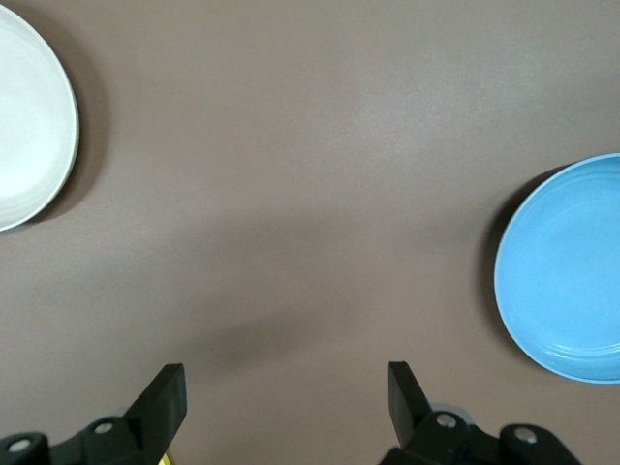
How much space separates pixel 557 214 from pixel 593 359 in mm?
138

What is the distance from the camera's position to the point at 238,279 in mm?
350

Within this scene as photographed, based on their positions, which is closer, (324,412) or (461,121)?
(461,121)

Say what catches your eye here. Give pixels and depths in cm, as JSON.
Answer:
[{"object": "blue plate", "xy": [567, 272], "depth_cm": 33.1}]

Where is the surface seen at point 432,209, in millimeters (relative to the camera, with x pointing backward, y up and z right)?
(-334, 22, 108)

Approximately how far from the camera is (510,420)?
0.359 m

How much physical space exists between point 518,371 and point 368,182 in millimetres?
229

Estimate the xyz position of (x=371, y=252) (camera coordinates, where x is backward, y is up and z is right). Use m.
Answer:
(-0.342, -0.016, 0.054)

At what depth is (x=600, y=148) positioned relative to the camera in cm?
32.2

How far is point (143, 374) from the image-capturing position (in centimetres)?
36.7

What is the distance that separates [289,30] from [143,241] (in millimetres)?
230

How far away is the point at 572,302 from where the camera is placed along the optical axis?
1.094 ft

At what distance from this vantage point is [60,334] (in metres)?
0.365

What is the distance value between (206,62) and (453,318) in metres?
0.320

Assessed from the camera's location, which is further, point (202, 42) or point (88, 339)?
point (88, 339)

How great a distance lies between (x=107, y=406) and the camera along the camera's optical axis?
1.225 ft

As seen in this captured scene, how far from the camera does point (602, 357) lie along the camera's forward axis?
336 millimetres
